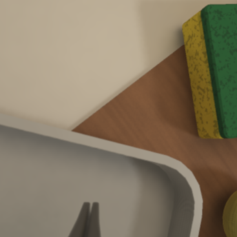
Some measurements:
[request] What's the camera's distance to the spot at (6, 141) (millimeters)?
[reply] I'd estimate 141 millimetres.
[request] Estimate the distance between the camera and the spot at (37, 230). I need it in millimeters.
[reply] Roughly 142 millimetres from the viewpoint.
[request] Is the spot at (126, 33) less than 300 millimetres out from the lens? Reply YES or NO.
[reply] YES.
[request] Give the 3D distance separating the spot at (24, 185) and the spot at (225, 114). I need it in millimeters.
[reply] Looks like 108 millimetres.
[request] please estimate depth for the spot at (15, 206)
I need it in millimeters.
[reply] Approximately 140 millimetres.
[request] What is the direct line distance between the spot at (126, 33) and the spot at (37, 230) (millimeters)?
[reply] About 117 millimetres.
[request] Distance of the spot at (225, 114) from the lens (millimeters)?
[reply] 148 millimetres, roughly.
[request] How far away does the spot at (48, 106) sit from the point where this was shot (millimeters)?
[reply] 153 millimetres or so.
